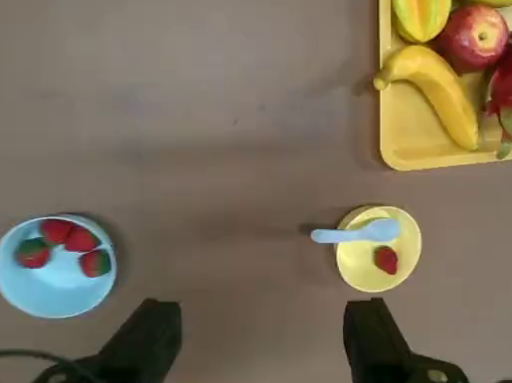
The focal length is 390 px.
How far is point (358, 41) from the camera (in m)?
0.480
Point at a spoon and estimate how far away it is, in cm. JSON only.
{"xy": [355, 234], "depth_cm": 48.9}
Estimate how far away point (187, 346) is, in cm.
52.1
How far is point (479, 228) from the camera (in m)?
0.585
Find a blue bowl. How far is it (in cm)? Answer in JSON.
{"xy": [55, 288], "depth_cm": 45.0}
